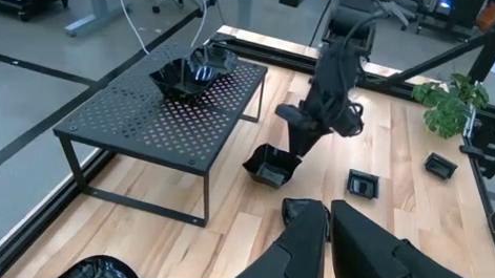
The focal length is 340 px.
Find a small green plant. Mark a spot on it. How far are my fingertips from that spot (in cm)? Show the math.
Where the fingertips would meet: at (329, 218), depth ≈ 11.0 cm
Small green plant: at (450, 102), depth ≈ 81.2 cm
Ahead = object depth - fingertip depth = 81.2 - 11.0 = 70.2 cm
Right of the fingertips ≈ 35.5 cm
Down from the fingertips ≈ -15.6 cm
Distance = sqrt(ahead^2 + right^2 + down^2) = sqrt(70.2^2 + 35.5^2 + (-15.6)^2) = 80.2 cm
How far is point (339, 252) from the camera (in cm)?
9.1
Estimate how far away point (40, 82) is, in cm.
202.0
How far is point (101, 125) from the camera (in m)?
0.469
